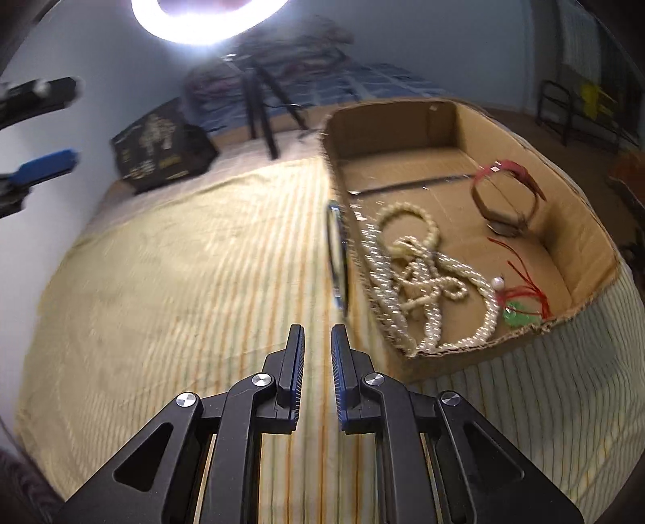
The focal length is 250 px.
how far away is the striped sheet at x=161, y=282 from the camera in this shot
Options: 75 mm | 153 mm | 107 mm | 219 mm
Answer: 219 mm
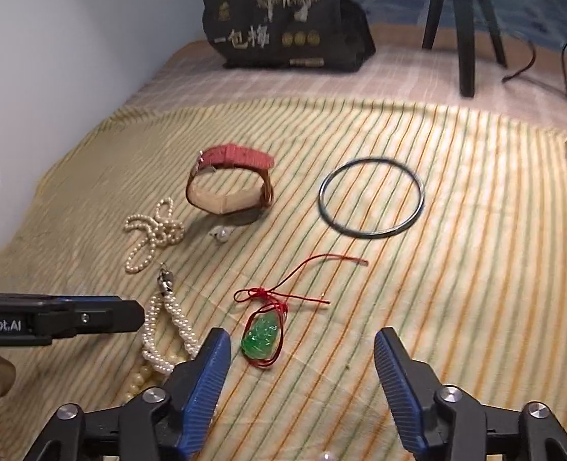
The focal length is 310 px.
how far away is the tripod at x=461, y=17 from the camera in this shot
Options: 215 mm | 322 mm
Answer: 215 mm
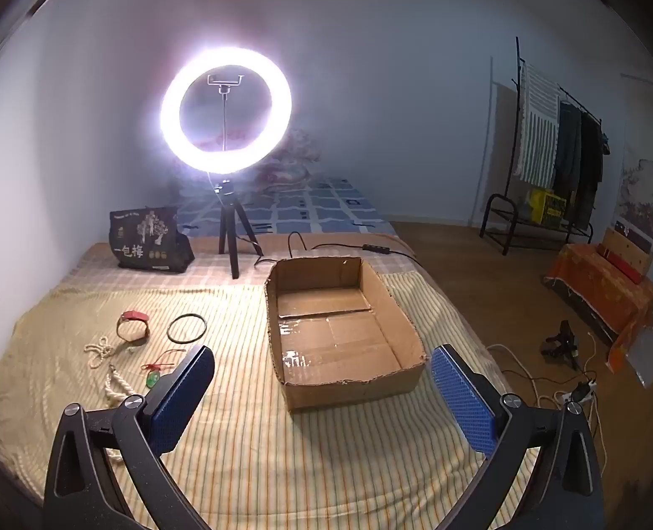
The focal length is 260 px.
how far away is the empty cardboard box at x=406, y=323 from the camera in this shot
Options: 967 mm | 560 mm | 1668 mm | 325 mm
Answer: 325 mm
